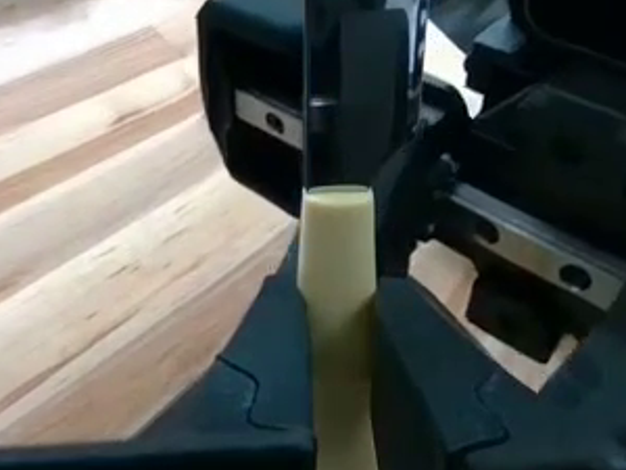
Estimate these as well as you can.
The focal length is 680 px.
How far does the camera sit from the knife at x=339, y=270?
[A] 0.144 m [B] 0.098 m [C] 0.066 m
[B]
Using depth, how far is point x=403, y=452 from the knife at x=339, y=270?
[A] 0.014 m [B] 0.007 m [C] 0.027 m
[C]
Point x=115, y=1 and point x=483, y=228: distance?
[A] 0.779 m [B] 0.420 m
[B]
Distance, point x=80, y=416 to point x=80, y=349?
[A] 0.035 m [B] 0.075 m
[A]
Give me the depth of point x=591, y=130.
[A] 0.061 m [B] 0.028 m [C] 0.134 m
[C]
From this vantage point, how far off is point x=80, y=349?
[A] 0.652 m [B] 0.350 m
[B]
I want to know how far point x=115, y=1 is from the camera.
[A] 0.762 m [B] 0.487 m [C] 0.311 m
[B]
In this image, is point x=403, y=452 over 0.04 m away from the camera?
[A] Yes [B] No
[A]
